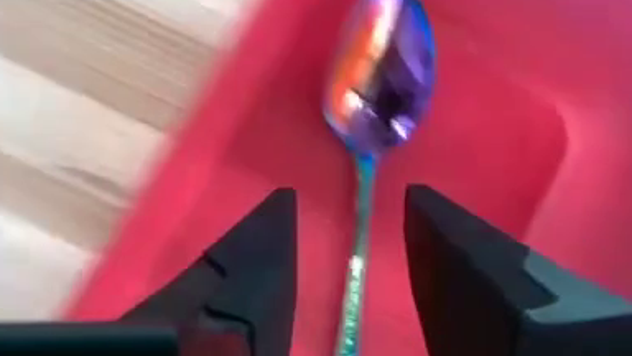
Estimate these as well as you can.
The gap from the gripper tips to the iridescent spoon located at column 376, row 103 is around 57 millimeters.
The gap from the gripper tips to the pink tray located at column 622, row 134 is around 123 millimeters.
